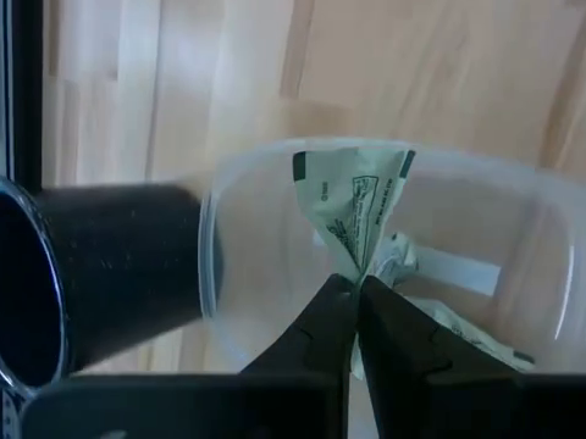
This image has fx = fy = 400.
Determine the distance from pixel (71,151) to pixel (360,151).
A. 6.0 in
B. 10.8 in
B
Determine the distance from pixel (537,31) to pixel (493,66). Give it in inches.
0.6 in
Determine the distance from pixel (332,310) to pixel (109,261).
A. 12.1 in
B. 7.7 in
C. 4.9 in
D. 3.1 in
C
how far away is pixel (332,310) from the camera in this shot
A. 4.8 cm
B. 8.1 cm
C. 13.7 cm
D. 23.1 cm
B
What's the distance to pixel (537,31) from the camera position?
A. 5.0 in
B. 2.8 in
A
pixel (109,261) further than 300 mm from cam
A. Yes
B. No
B
